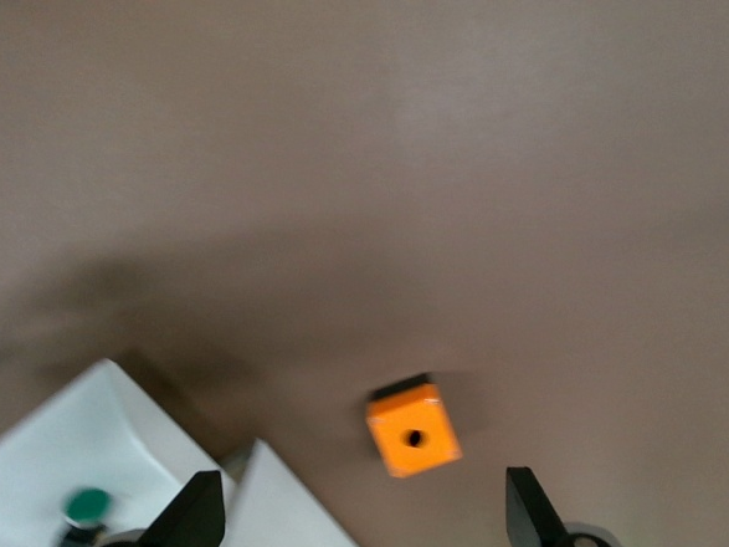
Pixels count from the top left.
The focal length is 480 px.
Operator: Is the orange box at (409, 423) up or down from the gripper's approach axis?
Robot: Go down.
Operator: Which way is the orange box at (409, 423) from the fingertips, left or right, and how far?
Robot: Should be 2.7 cm right.
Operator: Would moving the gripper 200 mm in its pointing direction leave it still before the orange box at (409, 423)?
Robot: Yep
